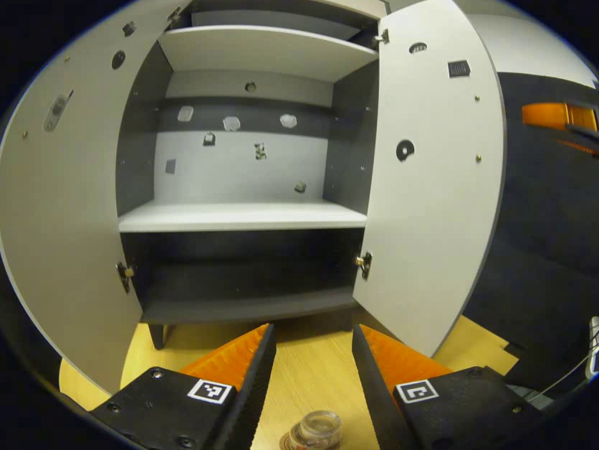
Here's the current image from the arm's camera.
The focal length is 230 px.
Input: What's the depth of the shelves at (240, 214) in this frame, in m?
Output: 0.416
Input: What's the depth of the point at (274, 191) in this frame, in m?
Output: 0.636
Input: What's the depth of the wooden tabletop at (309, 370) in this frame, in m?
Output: 0.356
